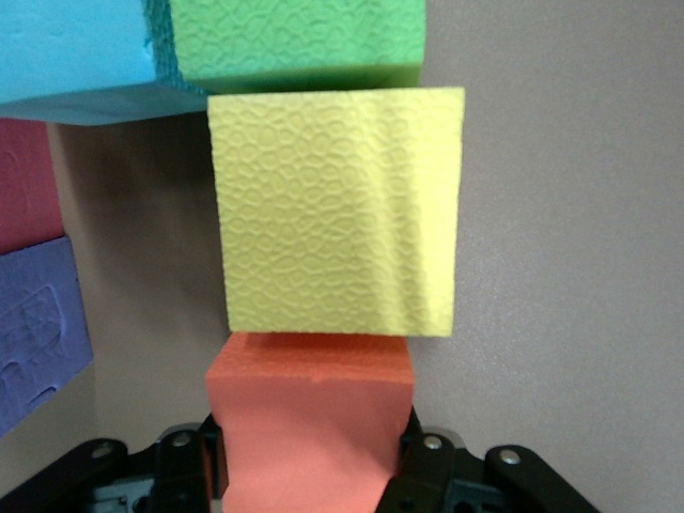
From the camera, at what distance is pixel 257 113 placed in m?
0.097

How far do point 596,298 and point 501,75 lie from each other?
0.093 metres

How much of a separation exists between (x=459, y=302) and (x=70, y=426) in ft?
0.638

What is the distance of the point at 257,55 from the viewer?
0.096 metres

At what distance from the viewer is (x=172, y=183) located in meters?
0.166

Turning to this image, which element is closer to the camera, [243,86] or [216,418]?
[243,86]

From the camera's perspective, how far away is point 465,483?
10.5 cm

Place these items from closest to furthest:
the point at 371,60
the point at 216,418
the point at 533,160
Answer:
the point at 371,60 → the point at 216,418 → the point at 533,160

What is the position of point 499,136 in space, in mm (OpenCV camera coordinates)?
(56, -45, 150)

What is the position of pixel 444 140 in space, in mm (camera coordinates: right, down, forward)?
(23, -27, 94)

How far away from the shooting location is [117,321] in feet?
0.604

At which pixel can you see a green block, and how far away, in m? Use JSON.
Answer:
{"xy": [294, 36], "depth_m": 0.094}

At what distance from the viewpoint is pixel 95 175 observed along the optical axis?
168mm

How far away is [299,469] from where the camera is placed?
0.405ft

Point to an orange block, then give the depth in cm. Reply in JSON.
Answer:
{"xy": [311, 418], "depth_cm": 11.8}

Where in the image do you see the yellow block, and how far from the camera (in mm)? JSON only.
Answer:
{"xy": [337, 208], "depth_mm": 100}

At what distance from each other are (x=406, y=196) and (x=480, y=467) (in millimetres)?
75

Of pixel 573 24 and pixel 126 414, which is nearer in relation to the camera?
pixel 573 24

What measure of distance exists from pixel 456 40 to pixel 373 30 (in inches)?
2.61

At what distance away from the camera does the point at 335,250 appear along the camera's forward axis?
10.3 cm
